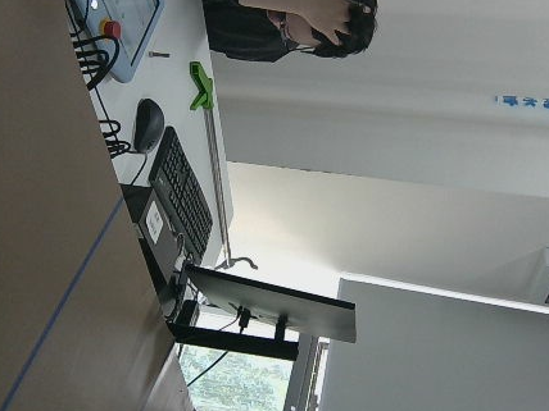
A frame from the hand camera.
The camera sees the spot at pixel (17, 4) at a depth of 580 mm.
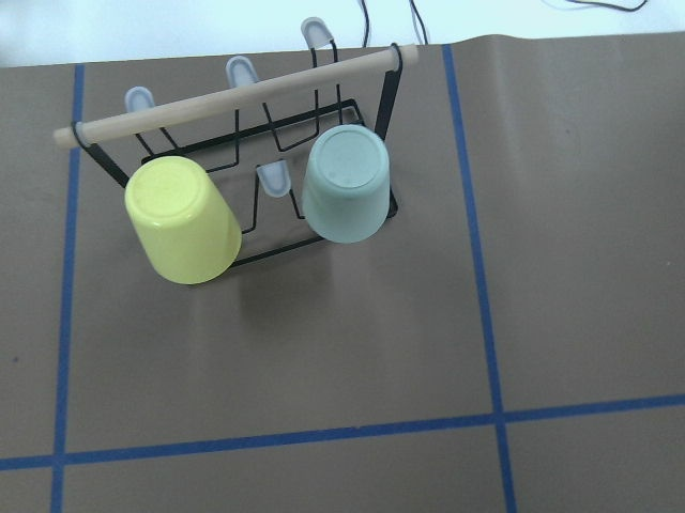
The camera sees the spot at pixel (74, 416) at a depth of 454 mm.
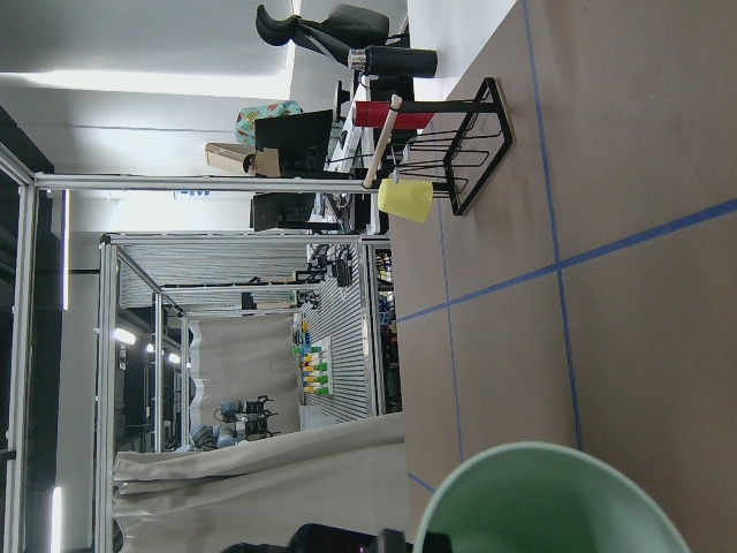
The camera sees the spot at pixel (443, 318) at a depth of 1114 mm.
